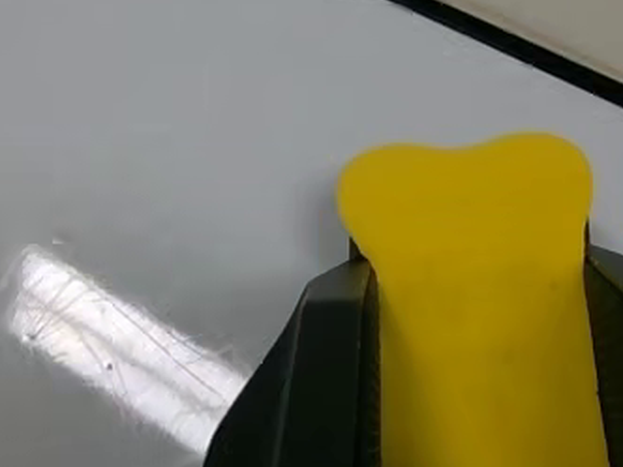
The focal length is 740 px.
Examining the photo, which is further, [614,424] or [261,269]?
[261,269]

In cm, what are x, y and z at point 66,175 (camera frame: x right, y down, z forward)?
(-3.7, -0.9, 11.9)

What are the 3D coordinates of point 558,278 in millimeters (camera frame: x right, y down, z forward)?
(31, 6, 90)

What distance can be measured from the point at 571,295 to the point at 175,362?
55 millimetres

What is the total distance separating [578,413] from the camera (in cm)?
8.2

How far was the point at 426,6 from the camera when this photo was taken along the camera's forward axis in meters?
0.123

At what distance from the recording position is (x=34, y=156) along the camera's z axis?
12.1 cm

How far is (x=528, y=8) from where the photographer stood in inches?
4.80

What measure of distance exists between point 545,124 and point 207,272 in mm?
56

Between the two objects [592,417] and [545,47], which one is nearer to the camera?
[592,417]

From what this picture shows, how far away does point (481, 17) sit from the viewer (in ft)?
0.399

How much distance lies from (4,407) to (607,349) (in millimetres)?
81

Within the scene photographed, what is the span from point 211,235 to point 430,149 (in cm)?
3.6

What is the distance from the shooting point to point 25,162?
0.397ft

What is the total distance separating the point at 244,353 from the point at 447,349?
0.032 m

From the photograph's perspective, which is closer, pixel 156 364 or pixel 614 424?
pixel 614 424

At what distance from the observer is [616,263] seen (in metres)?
0.087

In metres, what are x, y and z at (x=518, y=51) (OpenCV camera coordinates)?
(0.034, -0.030, 0.118)

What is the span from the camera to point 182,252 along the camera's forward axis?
0.371 feet

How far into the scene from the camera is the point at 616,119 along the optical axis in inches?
4.38

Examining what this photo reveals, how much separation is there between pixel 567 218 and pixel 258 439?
0.164 ft
